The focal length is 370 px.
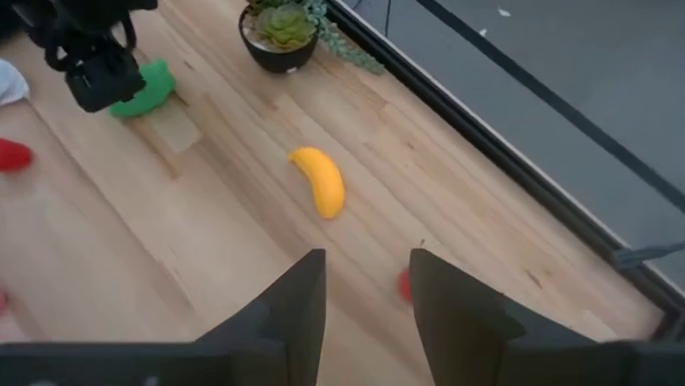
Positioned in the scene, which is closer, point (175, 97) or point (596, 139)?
point (175, 97)

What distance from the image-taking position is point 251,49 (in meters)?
0.467

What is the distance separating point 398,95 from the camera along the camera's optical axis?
0.514 metres

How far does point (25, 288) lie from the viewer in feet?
1.270

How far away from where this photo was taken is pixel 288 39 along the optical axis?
441 millimetres

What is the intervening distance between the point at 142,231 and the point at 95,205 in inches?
2.62

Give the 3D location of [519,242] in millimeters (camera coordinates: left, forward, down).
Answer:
(-216, 452, 60)

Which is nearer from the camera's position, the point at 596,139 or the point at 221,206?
the point at 221,206

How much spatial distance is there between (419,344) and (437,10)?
1.717 m

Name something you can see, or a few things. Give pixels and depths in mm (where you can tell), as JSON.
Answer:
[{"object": "small red fruit", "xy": [403, 285]}, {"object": "yellow banana", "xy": [321, 180], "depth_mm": 426}]

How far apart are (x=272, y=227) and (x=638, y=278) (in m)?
0.438

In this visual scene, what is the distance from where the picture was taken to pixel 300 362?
0.214 ft

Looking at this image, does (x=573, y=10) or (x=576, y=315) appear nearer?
(x=576, y=315)

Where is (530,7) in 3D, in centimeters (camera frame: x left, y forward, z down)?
(-90.3, 178.9, -89.2)

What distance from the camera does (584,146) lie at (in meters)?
1.534

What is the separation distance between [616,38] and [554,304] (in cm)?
190.6

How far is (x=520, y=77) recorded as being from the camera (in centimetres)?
163.7

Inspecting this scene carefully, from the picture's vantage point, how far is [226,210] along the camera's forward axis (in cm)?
43.6
